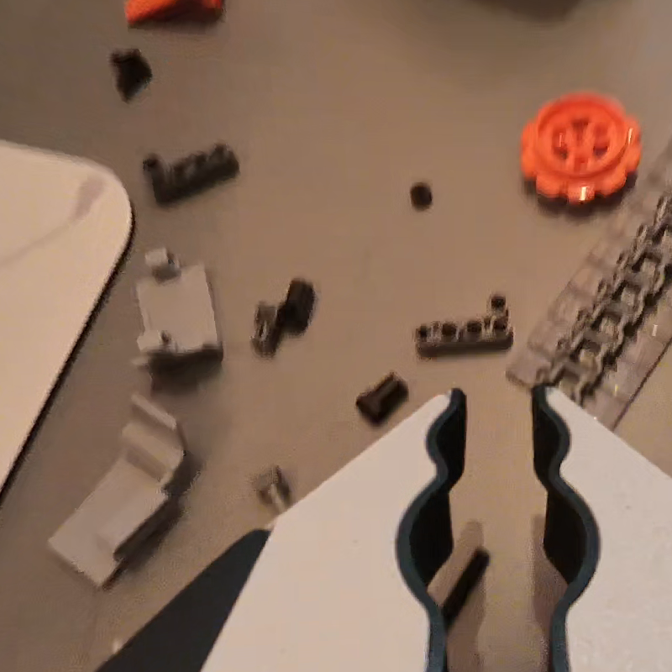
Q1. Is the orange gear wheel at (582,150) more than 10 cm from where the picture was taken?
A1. Yes

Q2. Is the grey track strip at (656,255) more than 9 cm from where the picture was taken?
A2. Yes

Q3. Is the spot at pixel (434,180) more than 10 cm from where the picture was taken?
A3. Yes

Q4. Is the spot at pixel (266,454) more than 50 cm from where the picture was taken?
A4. No

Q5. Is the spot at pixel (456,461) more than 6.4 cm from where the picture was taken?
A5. Yes

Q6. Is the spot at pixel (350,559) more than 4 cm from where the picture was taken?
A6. Yes

